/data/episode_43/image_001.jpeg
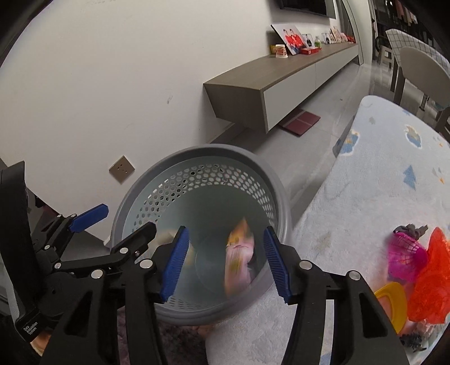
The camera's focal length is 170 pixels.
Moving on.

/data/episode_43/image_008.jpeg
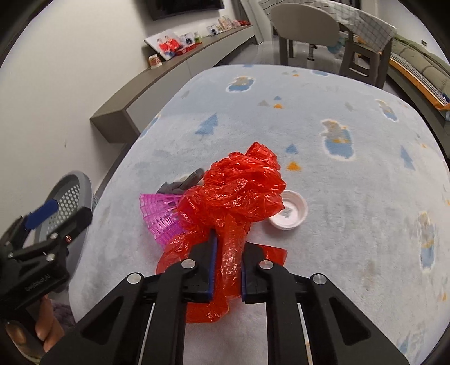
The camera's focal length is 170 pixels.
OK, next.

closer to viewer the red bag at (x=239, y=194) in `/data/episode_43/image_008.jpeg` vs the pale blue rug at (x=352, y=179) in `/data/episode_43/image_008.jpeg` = red bag
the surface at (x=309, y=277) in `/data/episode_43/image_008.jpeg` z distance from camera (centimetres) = 13.2
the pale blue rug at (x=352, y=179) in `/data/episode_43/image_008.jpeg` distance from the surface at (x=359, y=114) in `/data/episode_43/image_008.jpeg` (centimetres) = 17.1
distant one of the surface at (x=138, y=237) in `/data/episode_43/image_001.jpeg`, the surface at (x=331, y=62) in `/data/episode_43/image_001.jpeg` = surface at (x=331, y=62) in `/data/episode_43/image_001.jpeg`
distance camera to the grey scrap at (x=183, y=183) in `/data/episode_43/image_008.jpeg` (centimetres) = 19.3
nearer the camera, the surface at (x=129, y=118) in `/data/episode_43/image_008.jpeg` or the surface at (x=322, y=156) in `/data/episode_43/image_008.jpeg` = surface at (x=322, y=156) in `/data/episode_43/image_008.jpeg`
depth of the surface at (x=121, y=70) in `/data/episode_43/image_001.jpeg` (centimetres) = 41.1
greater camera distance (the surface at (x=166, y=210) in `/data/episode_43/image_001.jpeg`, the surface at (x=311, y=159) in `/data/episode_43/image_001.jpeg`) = surface at (x=311, y=159) in `/data/episode_43/image_001.jpeg`
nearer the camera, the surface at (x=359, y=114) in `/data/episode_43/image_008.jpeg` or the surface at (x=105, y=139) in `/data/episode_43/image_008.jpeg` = surface at (x=359, y=114) in `/data/episode_43/image_008.jpeg`
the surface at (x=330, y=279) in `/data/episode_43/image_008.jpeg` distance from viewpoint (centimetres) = 12.5
